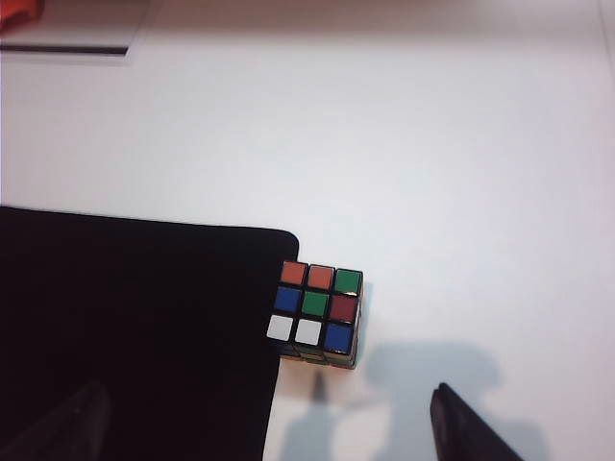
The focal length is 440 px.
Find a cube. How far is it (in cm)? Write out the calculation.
Pixel: (314, 321)
Edge pixels: (273, 308), (359, 320)
Span in pixels = √((359 − 273)² + (320 − 308)²) = 87 px
True span ≈ 5.7 cm
Depth = focal length × true span ÷ span in pixels = 440 × 5.7 ÷ 87 = 28.8 cm
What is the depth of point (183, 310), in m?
0.356
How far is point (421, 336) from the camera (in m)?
0.328
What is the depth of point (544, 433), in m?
0.290
